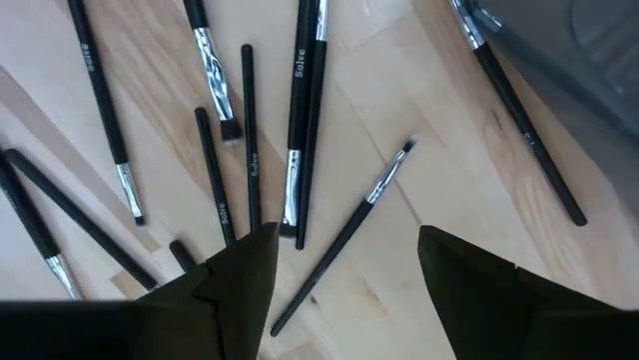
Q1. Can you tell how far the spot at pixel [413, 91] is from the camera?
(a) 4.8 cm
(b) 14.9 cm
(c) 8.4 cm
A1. (b) 14.9 cm

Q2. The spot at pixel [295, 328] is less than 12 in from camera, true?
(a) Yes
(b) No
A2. (a) Yes

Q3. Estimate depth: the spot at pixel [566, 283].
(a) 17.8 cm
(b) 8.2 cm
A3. (a) 17.8 cm

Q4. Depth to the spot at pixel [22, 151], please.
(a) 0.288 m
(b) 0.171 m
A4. (b) 0.171 m

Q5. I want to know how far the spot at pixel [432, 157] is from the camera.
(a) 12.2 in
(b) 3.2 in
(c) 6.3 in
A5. (c) 6.3 in

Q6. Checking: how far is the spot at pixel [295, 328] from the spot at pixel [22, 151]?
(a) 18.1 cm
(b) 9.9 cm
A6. (a) 18.1 cm

